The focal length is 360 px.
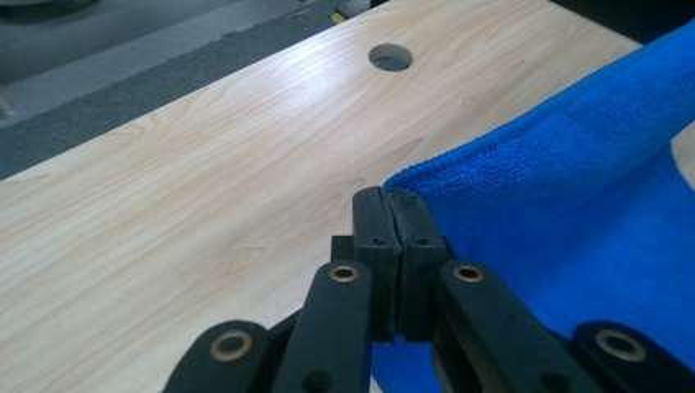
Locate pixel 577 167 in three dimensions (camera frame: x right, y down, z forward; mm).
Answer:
(96, -12, 148)

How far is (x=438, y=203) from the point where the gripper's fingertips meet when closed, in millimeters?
27

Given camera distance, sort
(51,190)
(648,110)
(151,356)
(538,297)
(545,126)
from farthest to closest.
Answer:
1. (51,190)
2. (538,297)
3. (151,356)
4. (648,110)
5. (545,126)

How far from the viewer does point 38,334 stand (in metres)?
0.226

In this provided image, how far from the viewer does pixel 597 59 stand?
15.75 inches

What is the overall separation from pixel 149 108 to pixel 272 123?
1030mm

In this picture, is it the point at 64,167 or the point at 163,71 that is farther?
the point at 163,71

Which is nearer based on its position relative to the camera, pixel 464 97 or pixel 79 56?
pixel 464 97

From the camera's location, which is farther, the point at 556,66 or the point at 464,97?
the point at 556,66

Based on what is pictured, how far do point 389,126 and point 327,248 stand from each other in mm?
136

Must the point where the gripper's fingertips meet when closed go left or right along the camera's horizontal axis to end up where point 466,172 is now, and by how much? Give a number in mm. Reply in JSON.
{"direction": "right", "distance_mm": 30}

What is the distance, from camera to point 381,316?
80 millimetres

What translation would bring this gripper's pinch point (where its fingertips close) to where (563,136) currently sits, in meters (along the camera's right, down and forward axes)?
(0.075, -0.031, 0.026)

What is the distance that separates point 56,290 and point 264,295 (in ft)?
0.468

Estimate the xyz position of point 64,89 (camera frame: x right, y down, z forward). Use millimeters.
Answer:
(-958, -364, 1192)

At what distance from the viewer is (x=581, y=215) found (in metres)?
0.274

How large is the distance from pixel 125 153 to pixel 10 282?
123 millimetres

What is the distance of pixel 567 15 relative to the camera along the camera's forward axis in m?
0.449

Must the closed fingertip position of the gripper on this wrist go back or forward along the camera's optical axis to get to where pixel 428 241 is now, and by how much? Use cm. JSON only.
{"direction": "back", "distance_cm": 3.5}

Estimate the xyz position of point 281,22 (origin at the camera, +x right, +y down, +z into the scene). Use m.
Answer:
(-0.272, -0.711, 1.441)

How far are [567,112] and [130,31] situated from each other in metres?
1.659

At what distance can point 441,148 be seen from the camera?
1.054 feet

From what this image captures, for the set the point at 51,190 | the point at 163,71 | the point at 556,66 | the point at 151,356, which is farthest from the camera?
the point at 163,71

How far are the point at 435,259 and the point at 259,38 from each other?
58.66 inches

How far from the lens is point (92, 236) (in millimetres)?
264

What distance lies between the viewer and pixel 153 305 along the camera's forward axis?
9.39 inches

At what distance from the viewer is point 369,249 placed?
7.9 cm
